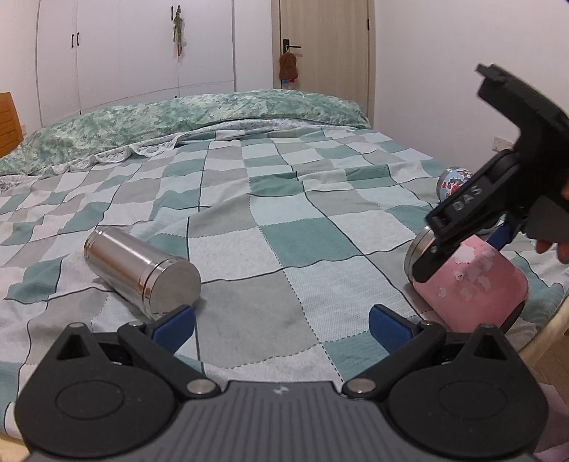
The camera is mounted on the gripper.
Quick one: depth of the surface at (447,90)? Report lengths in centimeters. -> It's 141.6 cm away.
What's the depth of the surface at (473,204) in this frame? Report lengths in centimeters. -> I'd say 15.6 cm.
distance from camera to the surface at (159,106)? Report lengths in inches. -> Somewhere near 36.6 in.
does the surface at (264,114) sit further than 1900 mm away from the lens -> No
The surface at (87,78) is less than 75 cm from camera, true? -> No
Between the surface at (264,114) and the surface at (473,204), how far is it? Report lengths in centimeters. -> Just about 89.2 cm.
